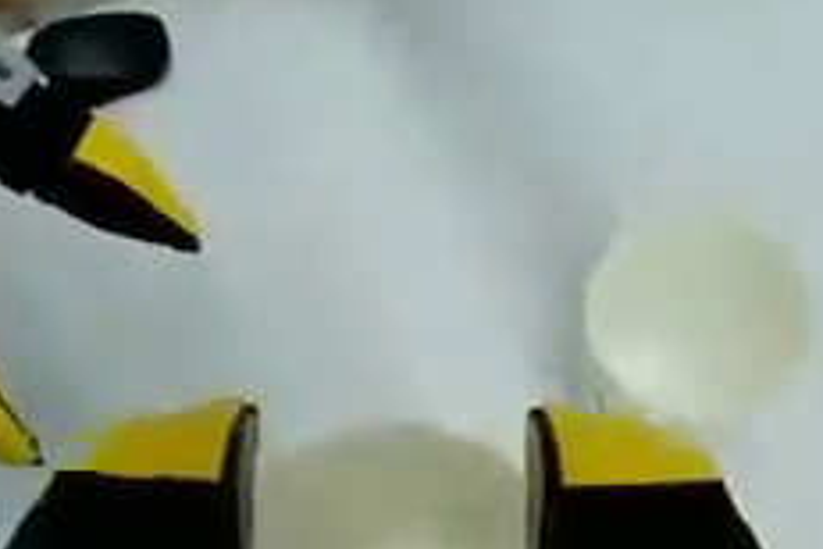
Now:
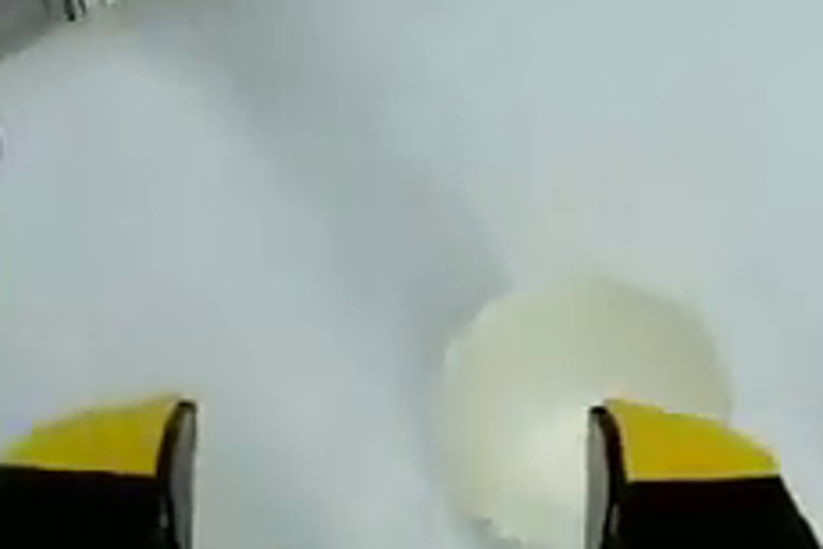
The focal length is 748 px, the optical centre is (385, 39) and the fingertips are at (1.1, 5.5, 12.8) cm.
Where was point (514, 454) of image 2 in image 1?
[628, 366]
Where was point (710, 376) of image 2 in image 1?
[798, 318]
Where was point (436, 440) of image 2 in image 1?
[561, 350]
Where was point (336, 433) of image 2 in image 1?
[465, 336]
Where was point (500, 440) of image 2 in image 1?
[617, 353]
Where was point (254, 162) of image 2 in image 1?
[406, 102]
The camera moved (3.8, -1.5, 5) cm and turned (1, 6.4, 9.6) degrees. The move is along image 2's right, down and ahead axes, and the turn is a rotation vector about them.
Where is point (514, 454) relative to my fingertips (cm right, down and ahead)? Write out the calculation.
Same point in image 1: (628, 366)
Lens distortion: too large to triangulate
Depth ≈ 15.1 cm
Right of the camera ≈ 3.0 cm
Down from the camera ≈ 9.5 cm
From the fingertips = (right, down, depth) − fingertips = (3.0, 9.5, 15.1) − (1.1, 5.5, 12.8) = (1.9, 4.0, 2.3) cm
Would closing now pinch that exact spot? no
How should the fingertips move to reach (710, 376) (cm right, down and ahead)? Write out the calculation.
Same point in image 1: (798, 318)
Lens distortion: too large to triangulate
Depth ≈ 15.4 cm
Right of the camera ≈ 7.8 cm
Down from the camera ≈ 8.1 cm
From the fingertips = (right, down, depth) − fingertips = (7.8, 8.1, 15.4) − (1.1, 5.5, 12.8) = (6.7, 2.6, 2.6) cm
Would closing now pinch that exact spot? no
